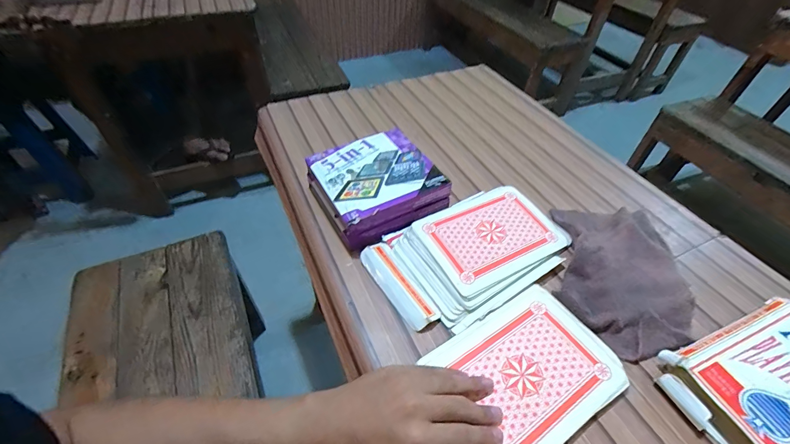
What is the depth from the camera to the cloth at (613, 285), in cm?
45.3
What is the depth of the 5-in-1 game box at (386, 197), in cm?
51.4
